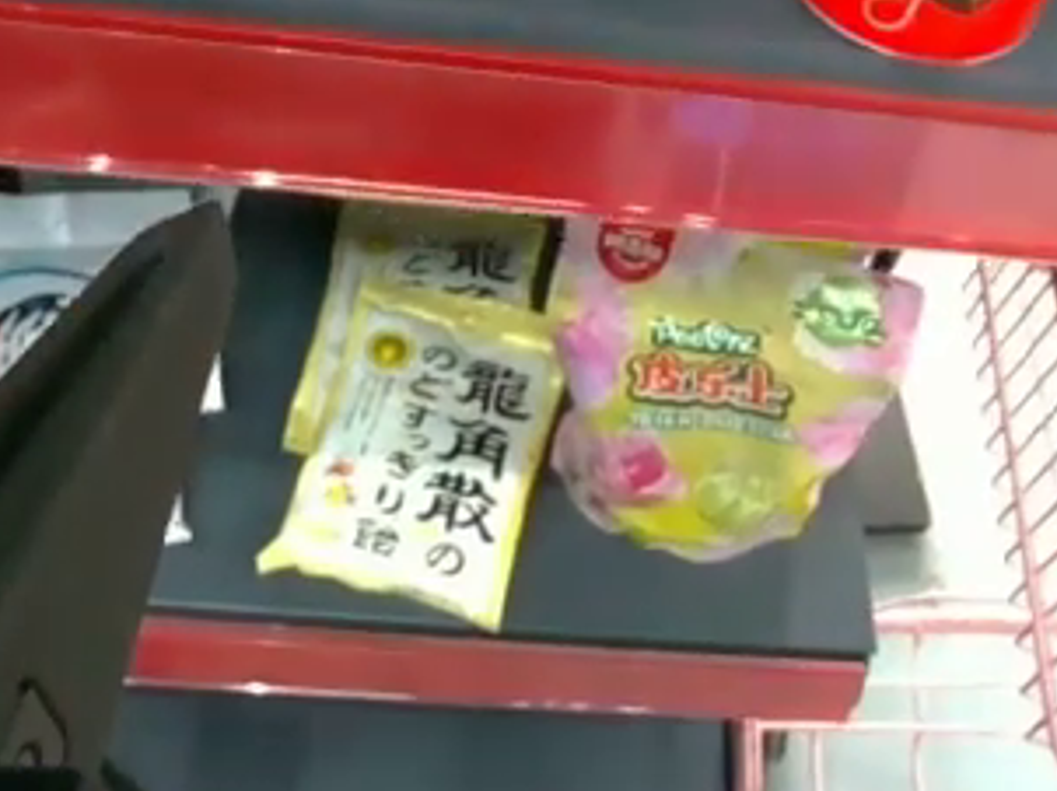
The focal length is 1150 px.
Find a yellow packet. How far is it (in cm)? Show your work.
Pixel: (432, 442)
Edge pixels: (379, 590), (458, 299)
Apparent size = sqrt((458 - 379)^2 + (590 - 299)^2) = 302 px
Actual size: about 17.9 cm
Depth = focal length * actual size / apparent size = 1150 * 17.9 / 302 = 68.2 cm
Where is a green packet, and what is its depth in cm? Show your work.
Pixel: (726, 386)
Edge pixels: (571, 383), (881, 414)
Apparent size = sqrt((881 - 571)^2 + (414 - 383)^2) = 312 px
Actual size: about 15.3 cm
Depth = focal length * actual size / apparent size = 1150 * 15.3 / 312 = 56.4 cm
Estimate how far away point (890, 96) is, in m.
0.284
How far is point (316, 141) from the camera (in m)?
0.284
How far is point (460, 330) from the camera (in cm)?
68.6
